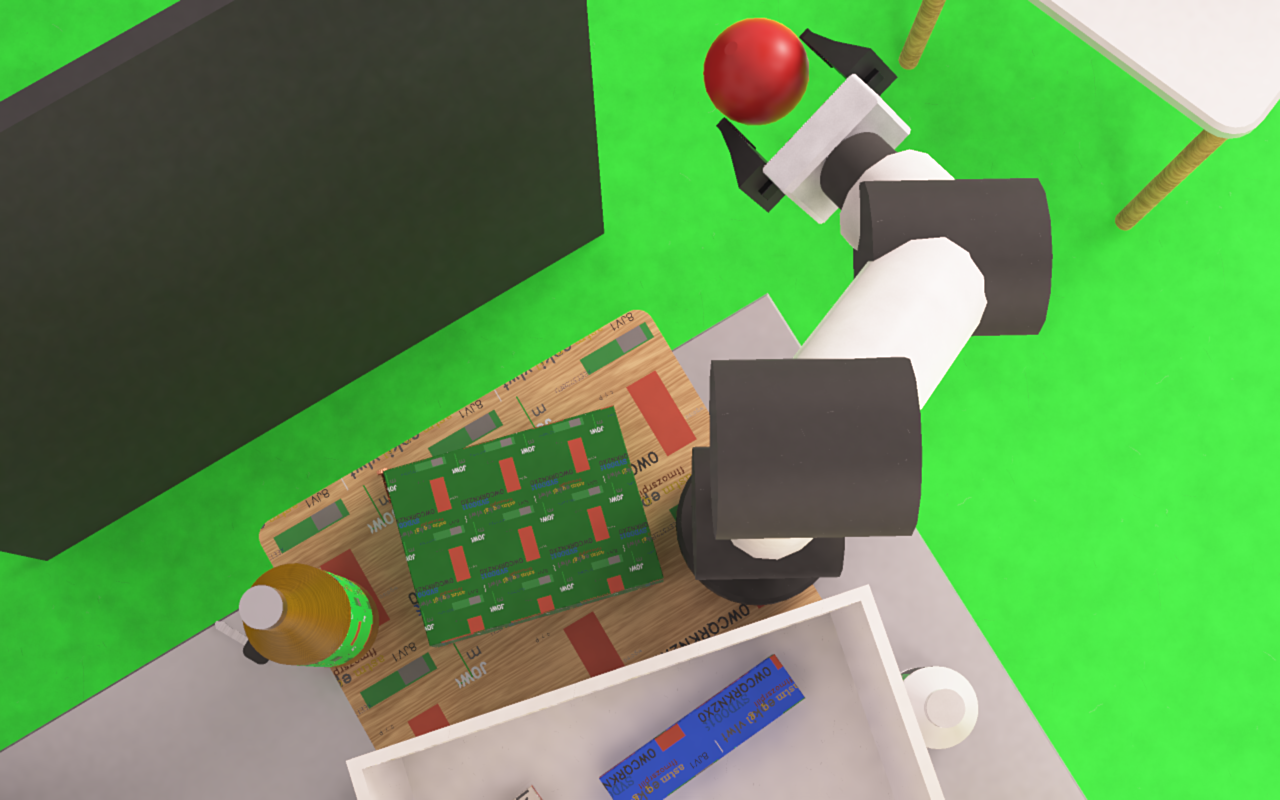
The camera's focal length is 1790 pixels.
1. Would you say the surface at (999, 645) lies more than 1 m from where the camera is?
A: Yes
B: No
A
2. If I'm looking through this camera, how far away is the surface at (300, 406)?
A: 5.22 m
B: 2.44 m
B
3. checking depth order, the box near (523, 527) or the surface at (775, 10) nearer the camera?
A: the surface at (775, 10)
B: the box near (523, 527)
B
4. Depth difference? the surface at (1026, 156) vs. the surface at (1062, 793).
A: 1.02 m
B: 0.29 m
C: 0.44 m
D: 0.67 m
A
